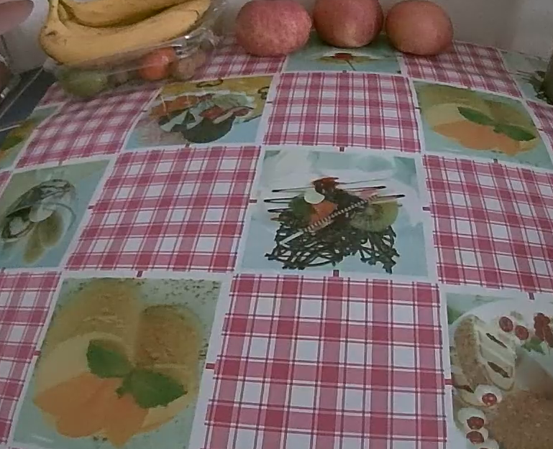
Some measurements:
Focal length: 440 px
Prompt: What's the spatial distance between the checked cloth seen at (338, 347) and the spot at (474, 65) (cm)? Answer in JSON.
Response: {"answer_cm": 38}

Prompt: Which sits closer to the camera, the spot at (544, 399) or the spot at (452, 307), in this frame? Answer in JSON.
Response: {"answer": "spot at (544, 399)"}

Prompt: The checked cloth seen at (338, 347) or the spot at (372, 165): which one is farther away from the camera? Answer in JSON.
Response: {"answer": "spot at (372, 165)"}

